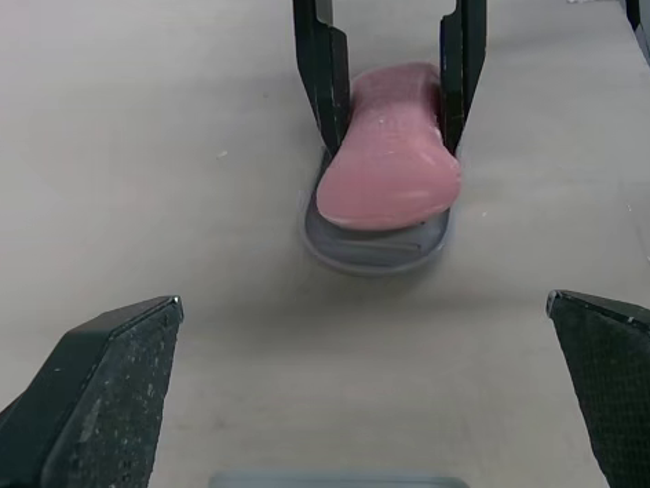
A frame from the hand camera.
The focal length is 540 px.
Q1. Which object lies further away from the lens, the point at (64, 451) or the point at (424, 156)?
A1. point at (424, 156)

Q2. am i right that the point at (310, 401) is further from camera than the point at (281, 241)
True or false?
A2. false

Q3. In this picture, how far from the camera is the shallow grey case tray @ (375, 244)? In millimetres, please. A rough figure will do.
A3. 193

